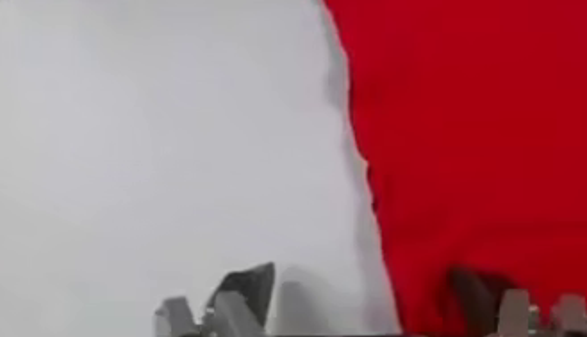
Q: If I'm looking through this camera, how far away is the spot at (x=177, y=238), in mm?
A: roughly 291 millimeters
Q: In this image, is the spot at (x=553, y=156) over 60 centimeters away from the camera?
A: no
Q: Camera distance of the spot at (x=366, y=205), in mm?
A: roughly 296 millimeters
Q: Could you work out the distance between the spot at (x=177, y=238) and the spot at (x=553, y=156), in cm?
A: roughly 20.0 centimeters
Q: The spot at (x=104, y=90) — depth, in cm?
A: roughly 42.3 centimeters
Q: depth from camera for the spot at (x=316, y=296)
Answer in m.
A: roughly 0.253 meters
